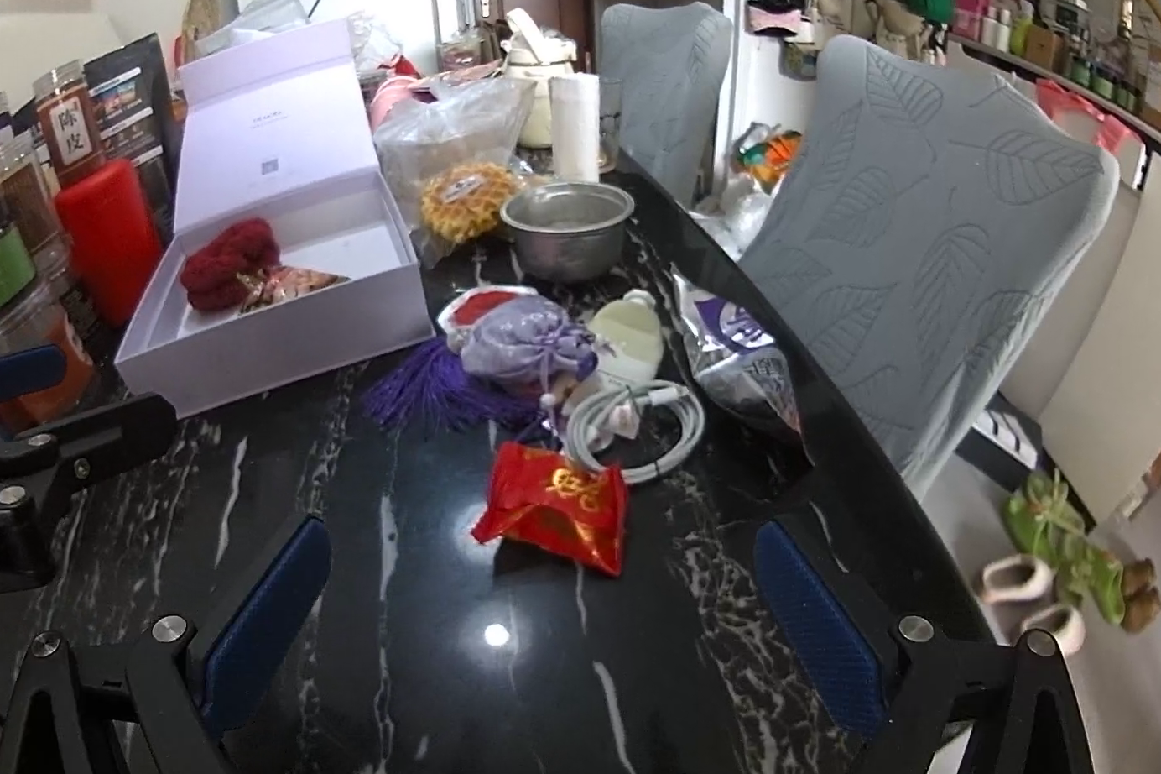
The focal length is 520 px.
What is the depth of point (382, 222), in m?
0.49
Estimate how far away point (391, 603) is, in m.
0.20
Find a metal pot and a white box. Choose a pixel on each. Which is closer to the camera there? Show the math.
Metal pot: at (588, 239), depth ≈ 34.5 cm
White box: at (276, 145), depth ≈ 45.7 cm
Compare the depths: 34.5 < 45.7
Closer: metal pot
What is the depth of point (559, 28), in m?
3.35
